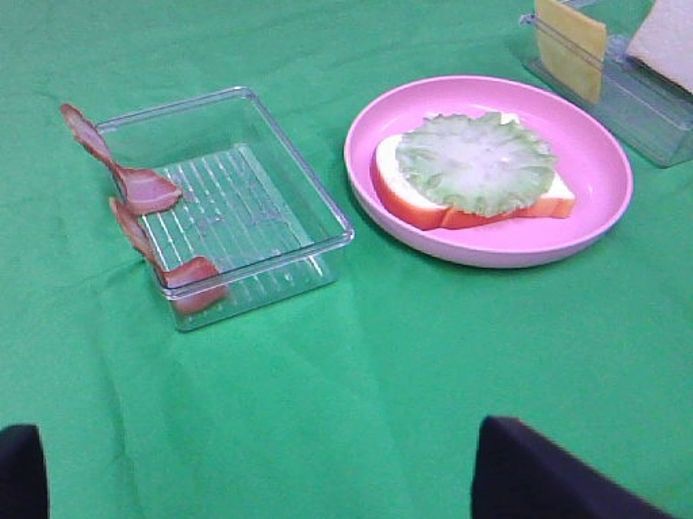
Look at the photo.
my fingertips and the bacon located at 149,193, less than 40 inches apart?
A: Yes
B: No
A: Yes
How far forward of the tool tip is the white bread slice located at 402,200, along the tool axis?
A: 9.2 inches
B: 5.6 inches
C: 15.1 inches
D: 3.4 inches
C: 15.1 inches
Tell me whether the white bread slice located at 402,200 sits left of the fingers.
A: Yes
B: No
B: No
